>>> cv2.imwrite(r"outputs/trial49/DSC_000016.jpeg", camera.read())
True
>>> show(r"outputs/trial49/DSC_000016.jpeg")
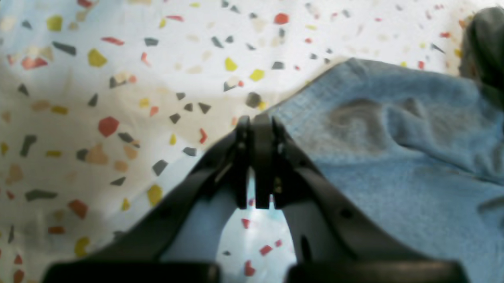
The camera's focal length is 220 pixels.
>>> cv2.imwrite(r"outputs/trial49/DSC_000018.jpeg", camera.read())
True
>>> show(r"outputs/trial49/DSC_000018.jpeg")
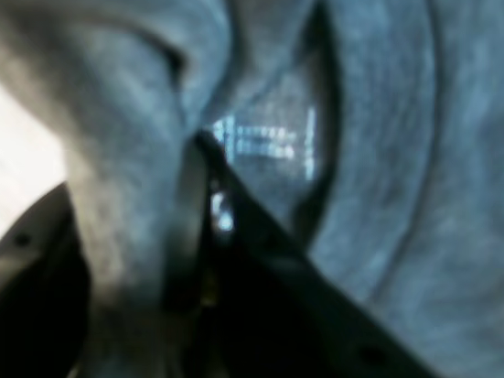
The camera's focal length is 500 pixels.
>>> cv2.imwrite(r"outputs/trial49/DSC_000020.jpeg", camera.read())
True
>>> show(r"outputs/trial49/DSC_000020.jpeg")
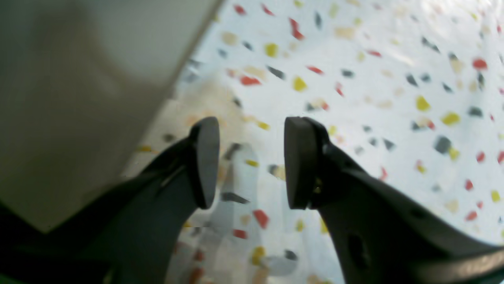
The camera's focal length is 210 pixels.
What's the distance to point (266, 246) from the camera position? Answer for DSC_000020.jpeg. 15.3 centimeters
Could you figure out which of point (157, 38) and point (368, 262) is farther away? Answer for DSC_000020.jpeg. point (157, 38)
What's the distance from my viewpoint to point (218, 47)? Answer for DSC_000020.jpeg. 17.2 centimeters
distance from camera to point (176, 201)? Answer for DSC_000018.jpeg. 9.5 centimeters
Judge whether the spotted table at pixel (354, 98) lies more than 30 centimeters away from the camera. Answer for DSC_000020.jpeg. nope
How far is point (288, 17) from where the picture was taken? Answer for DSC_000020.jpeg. 17.9 centimeters
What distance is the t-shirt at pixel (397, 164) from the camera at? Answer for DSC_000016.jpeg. 19.1 centimeters
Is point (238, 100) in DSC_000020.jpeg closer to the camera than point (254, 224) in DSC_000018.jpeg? nope
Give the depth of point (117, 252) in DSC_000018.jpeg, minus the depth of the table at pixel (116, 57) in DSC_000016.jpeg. -7.9 centimeters
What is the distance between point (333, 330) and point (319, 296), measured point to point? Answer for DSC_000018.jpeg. 0.8 centimeters
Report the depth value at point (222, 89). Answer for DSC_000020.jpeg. 16.7 centimeters
